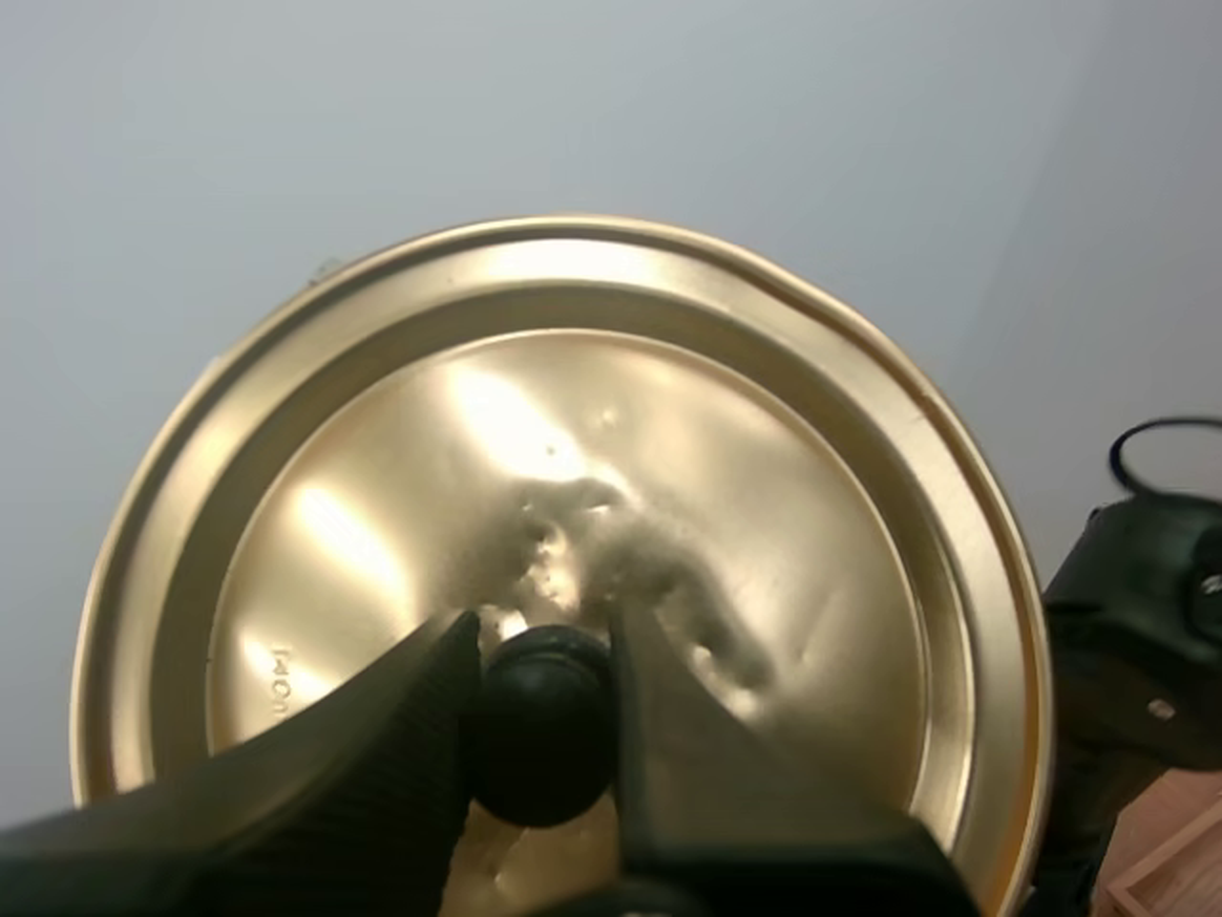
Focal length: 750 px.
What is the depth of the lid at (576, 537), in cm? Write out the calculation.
Actual span: about 16.1 cm
Opposite edges: (135, 483), (1037, 594)
Span in pixels = sqrt((1037 - 135)^2 + (594 - 483)^2) = 909 px
Depth = focal length * actual span / span in pixels = 750 * 16.1 / 909 = 13.3 cm
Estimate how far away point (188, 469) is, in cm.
13.5
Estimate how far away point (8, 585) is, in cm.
37.2
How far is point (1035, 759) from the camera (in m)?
0.126
